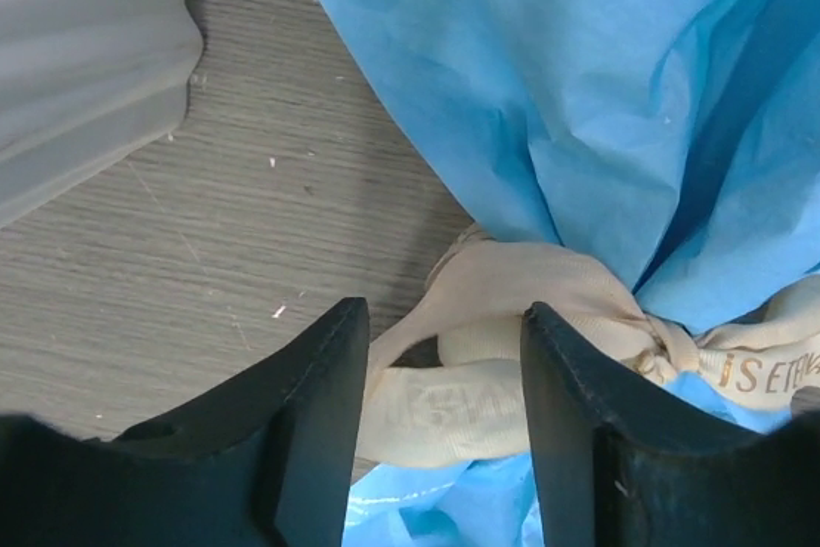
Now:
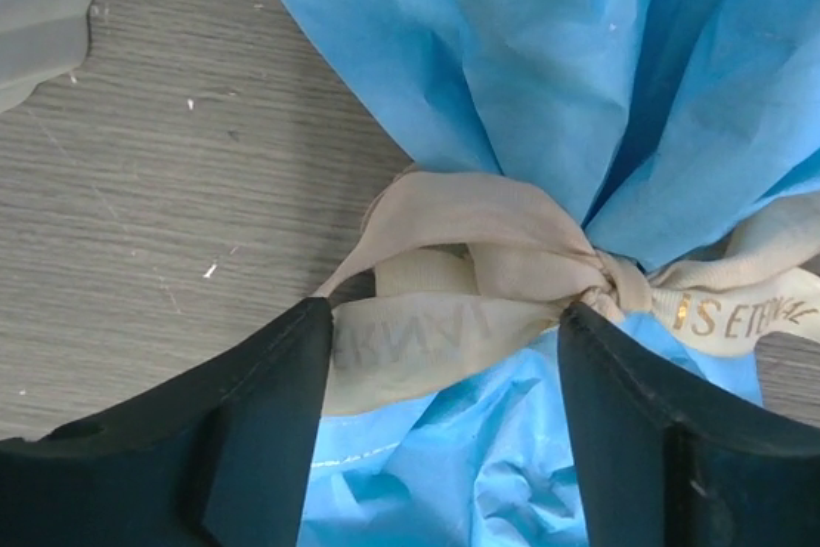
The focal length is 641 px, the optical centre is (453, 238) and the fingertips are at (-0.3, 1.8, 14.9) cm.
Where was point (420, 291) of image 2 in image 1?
[491, 359]
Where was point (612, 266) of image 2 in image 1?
[661, 330]
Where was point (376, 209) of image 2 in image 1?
[440, 271]
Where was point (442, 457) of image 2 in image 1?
[490, 497]
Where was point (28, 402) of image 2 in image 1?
[103, 425]
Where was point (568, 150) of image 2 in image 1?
[623, 225]
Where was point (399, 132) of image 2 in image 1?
[467, 200]
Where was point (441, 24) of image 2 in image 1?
[508, 105]
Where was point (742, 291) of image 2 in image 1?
[780, 350]
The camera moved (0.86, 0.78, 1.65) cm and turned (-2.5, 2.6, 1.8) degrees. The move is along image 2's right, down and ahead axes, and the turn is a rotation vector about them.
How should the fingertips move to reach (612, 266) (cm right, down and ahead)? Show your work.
Match in image 1: (661, 330)
Lens distortion: small
Corrected for the turn = (661, 330) rotated by (2.5, -2.6, -1.8) degrees = (631, 295)
Disparity in y = 295 - 266 = 29 px
Pixels from centre = 295 - 238 = 57 px
Depth = (focal length * move down - pixels from centre * move ahead) / disparity = (641 * 0.78 - 57 * 1.65) / 29 = (499.98 - 94.05) / 29 = 405.93 / 29 = 14.0 cm
Right of the camera = (x - centre x) * depth / focal length = (612 - 453) * 14.0 / 641 = 3.5 cm
Down from the camera = (y - centre y) * depth / focal length = (266 - 238) * 14.0 / 641 = 0.6 cm
From the fingertips = (right, down, depth) - fingertips = (3.5, 0.6, 14.0) - (-0.3, 1.8, 14.9) = (3.8, -1.2, -0.9) cm
Between the fingers? maybe
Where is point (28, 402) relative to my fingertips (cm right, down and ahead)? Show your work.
Match in image 1: (103, 425)
Lens distortion: small
Corrected for the turn = (103, 425) rotated by (2.5, -2.6, -1.8) degrees = (75, 411)
Disparity in x = 75 - 28 = 47 px
Pixels from centre = 75 - 453 = -378 px
Depth = (focal length * move right - pixels from centre * move ahead) / disparity = (641 * 0.86 - (-378) * 1.65) / 47 = (551.26 - (-623.7)) / 47 = 1174.96 / 47 = 25.0 cm
Right of the camera ≈ -16.7 cm
Down from the camera ≈ 6.5 cm
From the fingertips = (right, down, depth) - fingertips = (-16.7, 6.5, 25.0) - (-0.3, 1.8, 14.9) = (-16.4, 4.7, 10.1) cm
Between the fingers? no
